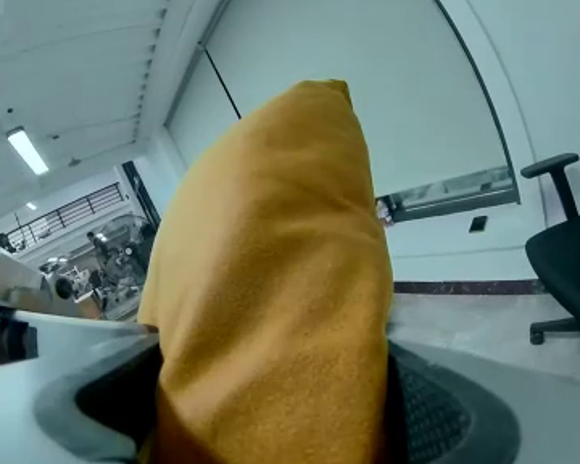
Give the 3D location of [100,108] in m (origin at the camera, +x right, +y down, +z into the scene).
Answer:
(-2.321, -1.536, 2.285)

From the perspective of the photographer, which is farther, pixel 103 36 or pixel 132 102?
pixel 132 102

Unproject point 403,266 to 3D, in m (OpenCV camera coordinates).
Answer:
(0.682, 0.209, 1.408)

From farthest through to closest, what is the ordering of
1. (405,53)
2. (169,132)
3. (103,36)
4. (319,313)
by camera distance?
1. (169,132)
2. (103,36)
3. (405,53)
4. (319,313)

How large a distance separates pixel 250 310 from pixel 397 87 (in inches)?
56.00

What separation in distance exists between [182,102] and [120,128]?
1317 mm

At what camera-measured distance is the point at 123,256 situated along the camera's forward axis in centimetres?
383.0

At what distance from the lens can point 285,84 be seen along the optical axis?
1.552m

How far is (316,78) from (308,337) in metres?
1.664

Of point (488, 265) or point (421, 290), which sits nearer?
point (488, 265)

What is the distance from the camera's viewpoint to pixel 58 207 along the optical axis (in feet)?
12.361

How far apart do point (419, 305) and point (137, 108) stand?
3.932 meters

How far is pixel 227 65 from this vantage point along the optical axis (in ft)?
5.935

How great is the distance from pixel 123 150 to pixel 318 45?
376.5 cm

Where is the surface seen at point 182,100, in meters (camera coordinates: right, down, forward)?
(-1.282, -1.609, 2.559)

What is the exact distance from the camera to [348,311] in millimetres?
67

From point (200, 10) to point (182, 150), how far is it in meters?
1.979

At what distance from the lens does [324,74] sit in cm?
133.8

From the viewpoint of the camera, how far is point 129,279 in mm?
3777

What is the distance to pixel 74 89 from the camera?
1.712 metres

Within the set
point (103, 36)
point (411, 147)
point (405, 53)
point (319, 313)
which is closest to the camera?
point (319, 313)

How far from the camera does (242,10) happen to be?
142.0 centimetres
